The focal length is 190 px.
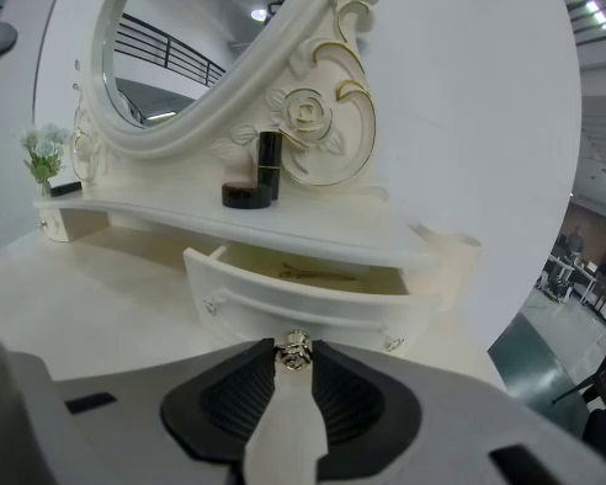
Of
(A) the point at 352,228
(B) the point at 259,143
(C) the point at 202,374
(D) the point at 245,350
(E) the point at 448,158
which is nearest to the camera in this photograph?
(C) the point at 202,374

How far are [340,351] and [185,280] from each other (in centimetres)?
19.1

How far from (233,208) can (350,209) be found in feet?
0.418

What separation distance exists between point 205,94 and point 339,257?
0.857 feet

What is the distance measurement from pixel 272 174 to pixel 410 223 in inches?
7.68

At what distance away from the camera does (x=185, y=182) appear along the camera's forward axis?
0.250m

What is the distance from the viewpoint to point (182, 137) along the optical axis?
21.3 centimetres

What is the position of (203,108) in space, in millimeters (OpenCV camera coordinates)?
(-125, -176, 194)

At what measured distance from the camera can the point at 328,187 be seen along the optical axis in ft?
0.764

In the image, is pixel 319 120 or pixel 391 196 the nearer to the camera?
pixel 319 120

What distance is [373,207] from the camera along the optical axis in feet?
0.773

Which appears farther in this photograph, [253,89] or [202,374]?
[253,89]

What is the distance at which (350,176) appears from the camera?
0.727 ft

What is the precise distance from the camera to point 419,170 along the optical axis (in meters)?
0.223

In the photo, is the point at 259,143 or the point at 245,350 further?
the point at 259,143

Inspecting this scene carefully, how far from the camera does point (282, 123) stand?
7.78 inches

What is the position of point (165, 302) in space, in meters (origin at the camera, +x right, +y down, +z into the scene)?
(-0.144, 0.062, 0.160)

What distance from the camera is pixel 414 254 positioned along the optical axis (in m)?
0.120

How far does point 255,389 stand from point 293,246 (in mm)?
87

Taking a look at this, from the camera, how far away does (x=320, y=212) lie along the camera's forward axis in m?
0.182

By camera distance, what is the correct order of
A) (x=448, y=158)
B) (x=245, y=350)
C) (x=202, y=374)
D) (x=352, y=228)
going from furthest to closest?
(x=448, y=158)
(x=352, y=228)
(x=245, y=350)
(x=202, y=374)

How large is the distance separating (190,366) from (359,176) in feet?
0.791

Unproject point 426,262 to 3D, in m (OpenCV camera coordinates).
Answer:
(0.089, 0.014, 0.120)
